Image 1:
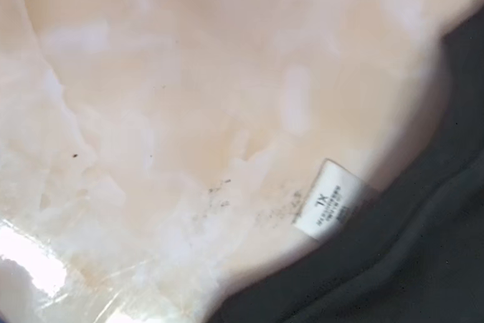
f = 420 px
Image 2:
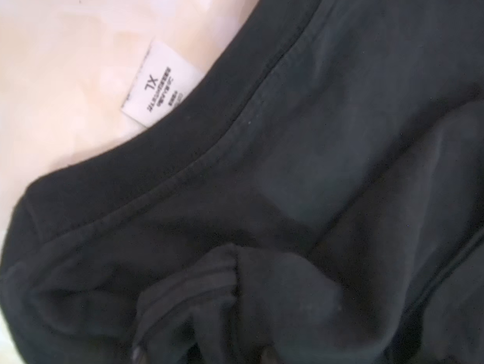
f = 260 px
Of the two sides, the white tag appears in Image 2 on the left.
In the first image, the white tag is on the right.
